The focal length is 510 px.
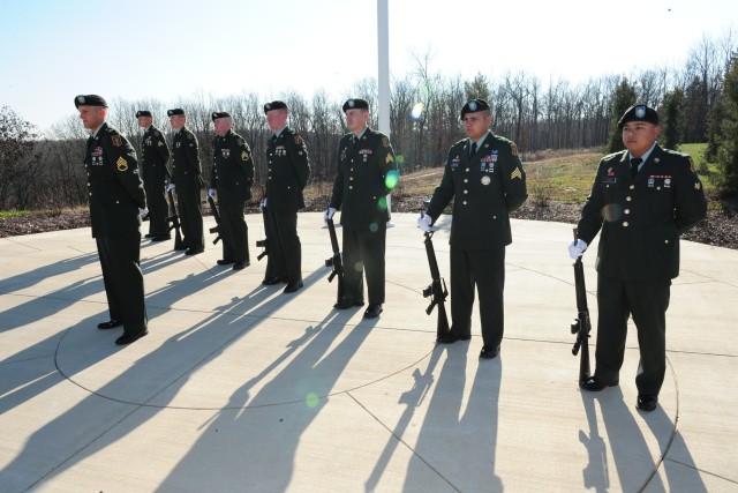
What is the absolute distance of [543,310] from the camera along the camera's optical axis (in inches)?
201

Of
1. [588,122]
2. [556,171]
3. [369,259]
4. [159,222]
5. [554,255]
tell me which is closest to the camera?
[369,259]

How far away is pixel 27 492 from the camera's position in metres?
2.55

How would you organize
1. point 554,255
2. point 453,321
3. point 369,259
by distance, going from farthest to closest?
1. point 554,255
2. point 369,259
3. point 453,321

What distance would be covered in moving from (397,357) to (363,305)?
1.44m

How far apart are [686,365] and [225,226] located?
222 inches

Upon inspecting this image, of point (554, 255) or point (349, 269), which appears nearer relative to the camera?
point (349, 269)

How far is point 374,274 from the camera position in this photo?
5098 mm

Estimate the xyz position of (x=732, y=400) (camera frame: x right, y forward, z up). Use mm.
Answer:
(2326, 3275, -981)

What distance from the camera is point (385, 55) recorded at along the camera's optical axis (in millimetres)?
9516

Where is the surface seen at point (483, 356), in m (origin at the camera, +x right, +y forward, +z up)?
(0.90, 4.00, -0.85)

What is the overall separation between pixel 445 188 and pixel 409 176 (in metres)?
38.1

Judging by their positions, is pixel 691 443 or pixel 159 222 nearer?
pixel 691 443

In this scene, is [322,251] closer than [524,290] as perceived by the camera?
No

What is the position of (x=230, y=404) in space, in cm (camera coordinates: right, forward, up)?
(-91, 337, -104)

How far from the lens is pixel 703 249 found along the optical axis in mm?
7555

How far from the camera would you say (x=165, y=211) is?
30.2ft

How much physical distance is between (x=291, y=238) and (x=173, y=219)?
10.5ft

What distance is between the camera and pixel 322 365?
396 cm

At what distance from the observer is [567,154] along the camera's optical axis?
4822 cm

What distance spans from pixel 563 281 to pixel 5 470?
549cm

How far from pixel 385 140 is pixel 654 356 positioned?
300 cm

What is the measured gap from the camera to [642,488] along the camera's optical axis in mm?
2457
